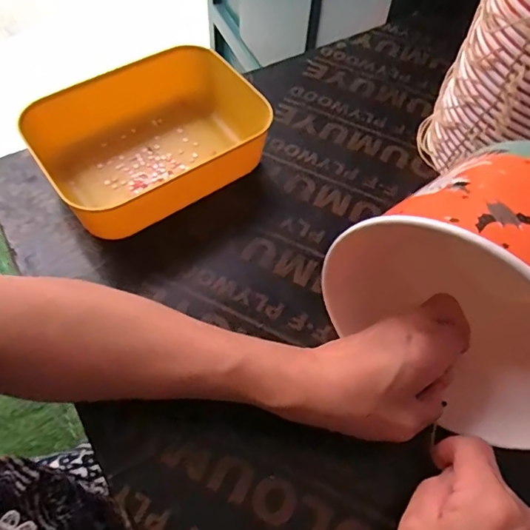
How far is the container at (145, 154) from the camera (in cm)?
42.6
